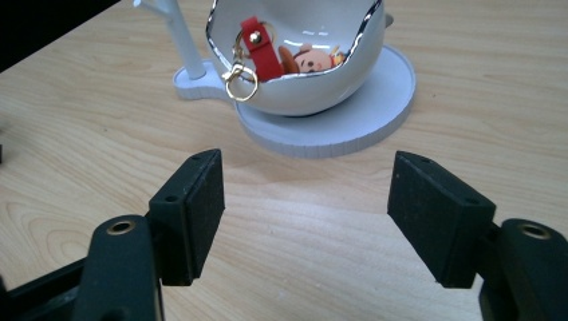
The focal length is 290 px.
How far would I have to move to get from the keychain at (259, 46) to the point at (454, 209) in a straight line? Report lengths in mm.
161 millimetres

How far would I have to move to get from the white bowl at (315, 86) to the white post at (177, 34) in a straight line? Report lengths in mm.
174 millimetres

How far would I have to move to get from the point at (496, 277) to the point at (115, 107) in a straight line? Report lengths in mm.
381 millimetres

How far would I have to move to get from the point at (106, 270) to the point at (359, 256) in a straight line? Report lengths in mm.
154 millimetres

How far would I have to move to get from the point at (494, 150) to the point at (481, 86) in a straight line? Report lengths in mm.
76 millimetres

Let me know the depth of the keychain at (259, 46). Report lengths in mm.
193 millimetres

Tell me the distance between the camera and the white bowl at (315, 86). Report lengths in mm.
195 millimetres

